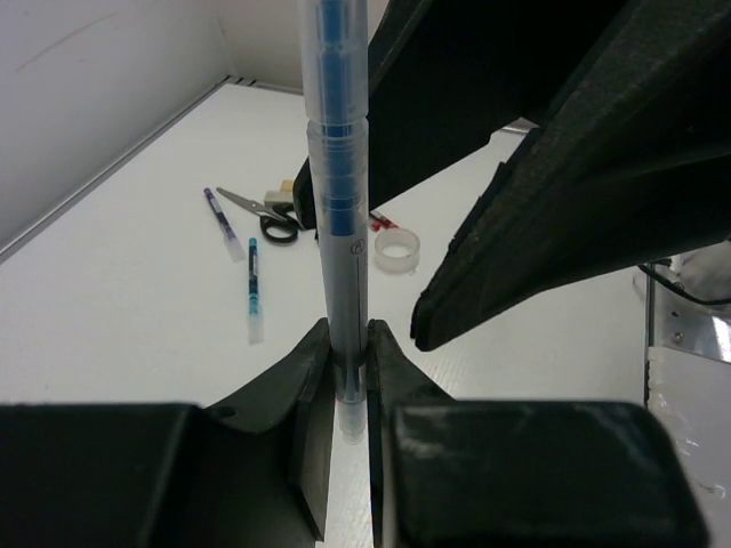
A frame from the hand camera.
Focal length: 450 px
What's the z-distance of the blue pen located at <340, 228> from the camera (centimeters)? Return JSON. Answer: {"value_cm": 8.4}
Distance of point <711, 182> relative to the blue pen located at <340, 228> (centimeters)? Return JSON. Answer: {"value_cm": 7.8}
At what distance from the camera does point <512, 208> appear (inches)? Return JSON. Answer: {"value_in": 2.8}
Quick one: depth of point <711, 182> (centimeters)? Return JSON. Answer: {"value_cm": 9.3}
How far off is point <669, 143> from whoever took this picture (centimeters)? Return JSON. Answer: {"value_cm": 7.3}
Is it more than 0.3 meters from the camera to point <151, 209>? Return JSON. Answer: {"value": true}
